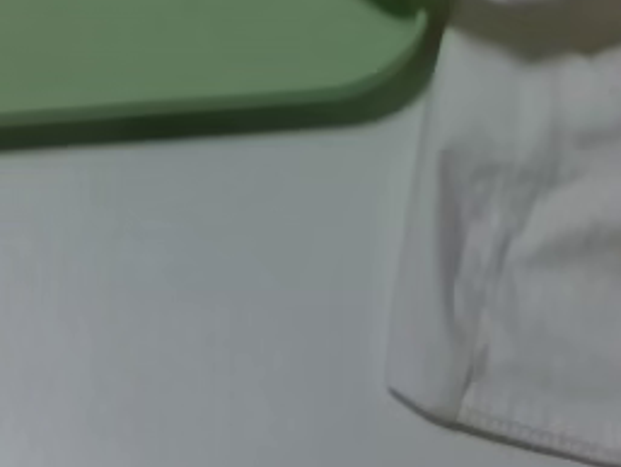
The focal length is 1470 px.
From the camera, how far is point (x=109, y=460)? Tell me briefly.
Close to 37.0 centimeters.
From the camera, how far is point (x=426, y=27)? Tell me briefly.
Close to 42.2 centimeters.
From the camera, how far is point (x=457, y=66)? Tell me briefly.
Close to 41.4 centimeters.
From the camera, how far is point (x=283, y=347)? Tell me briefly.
Close to 38.2 centimeters.
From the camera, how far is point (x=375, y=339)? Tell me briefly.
Close to 38.2 centimeters.
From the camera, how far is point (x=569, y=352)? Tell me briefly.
Close to 37.9 centimeters.
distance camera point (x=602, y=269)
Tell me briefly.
38.9 centimeters, roughly.
